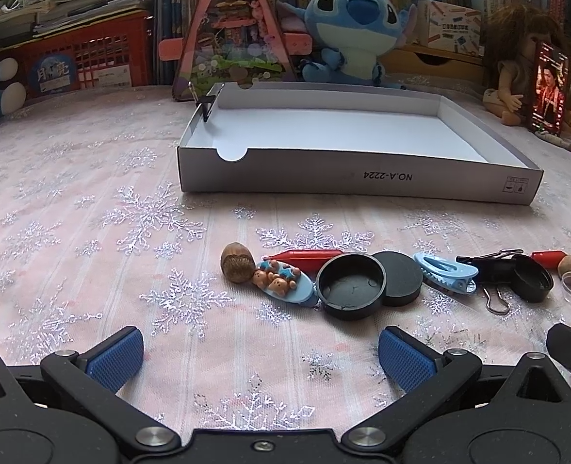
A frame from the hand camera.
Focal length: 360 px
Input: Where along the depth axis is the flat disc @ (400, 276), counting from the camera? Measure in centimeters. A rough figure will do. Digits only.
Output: 18
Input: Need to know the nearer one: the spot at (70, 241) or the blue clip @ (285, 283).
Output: blue clip @ (285, 283)
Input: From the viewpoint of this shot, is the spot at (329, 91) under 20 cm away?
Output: no
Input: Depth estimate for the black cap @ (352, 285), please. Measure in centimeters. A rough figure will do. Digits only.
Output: 17
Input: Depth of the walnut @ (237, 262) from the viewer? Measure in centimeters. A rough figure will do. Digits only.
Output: 18
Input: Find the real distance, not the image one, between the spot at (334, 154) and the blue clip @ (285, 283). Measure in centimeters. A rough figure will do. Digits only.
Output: 11
